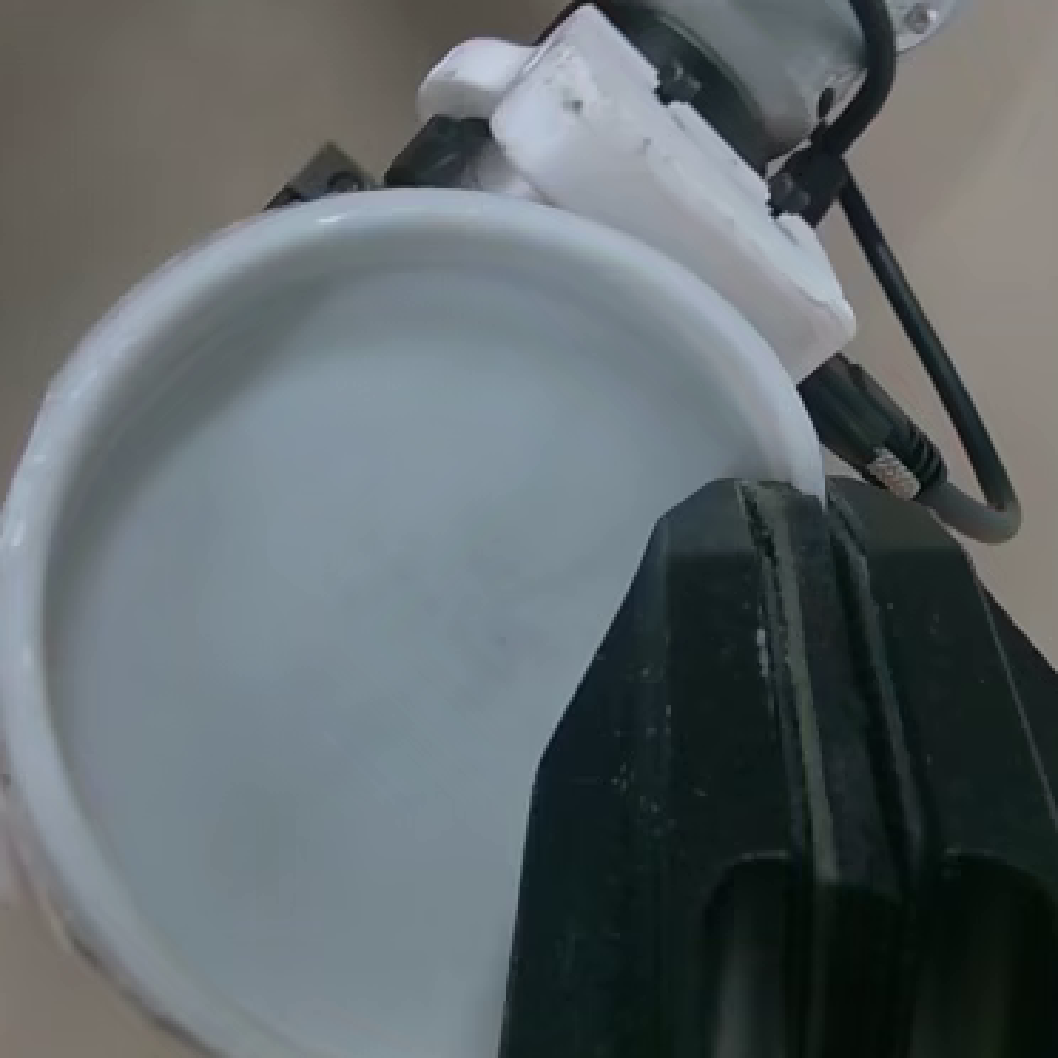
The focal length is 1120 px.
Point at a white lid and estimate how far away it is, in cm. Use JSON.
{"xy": [342, 487], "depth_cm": 10.0}
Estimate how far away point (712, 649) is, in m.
0.07
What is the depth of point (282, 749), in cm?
9.6
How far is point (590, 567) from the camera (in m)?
0.11
